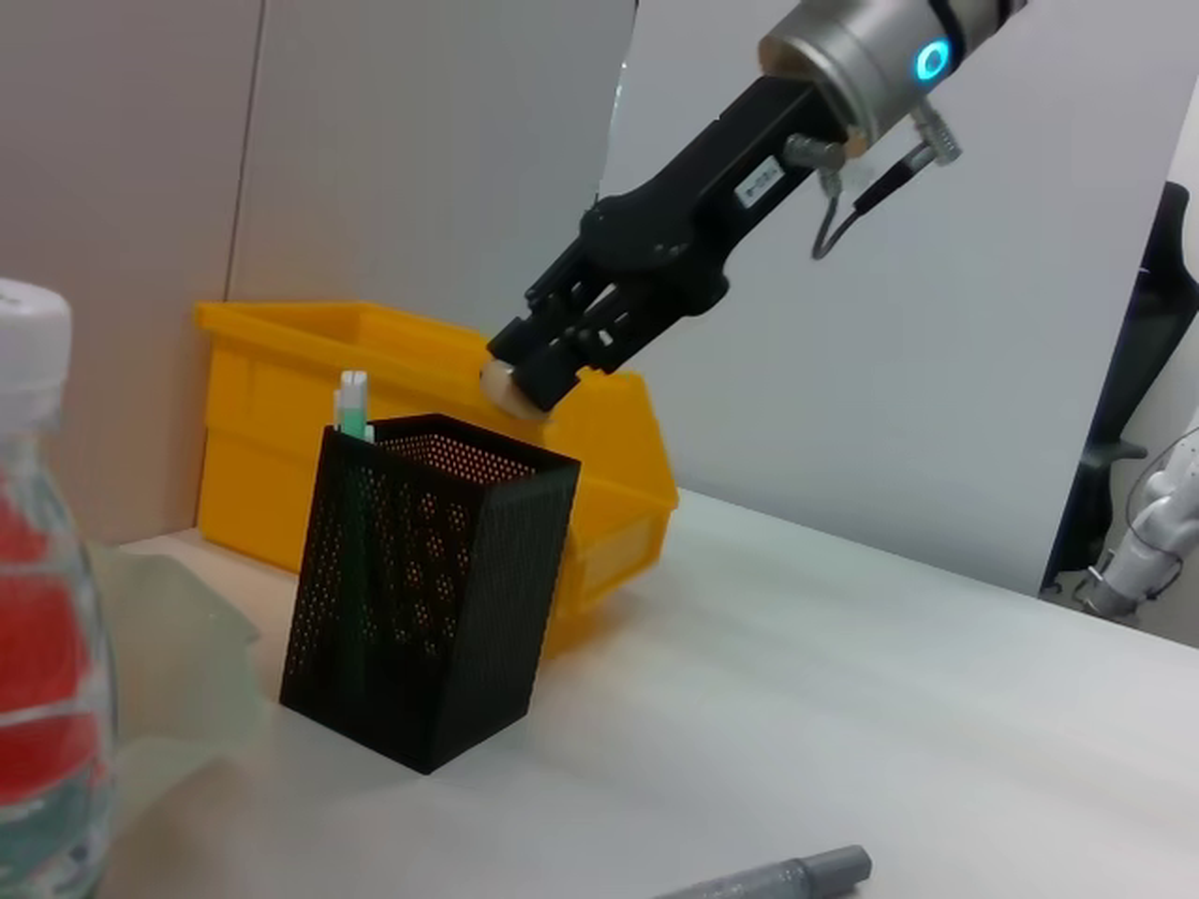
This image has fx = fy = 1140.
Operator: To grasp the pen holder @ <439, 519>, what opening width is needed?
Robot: 9.7 cm.
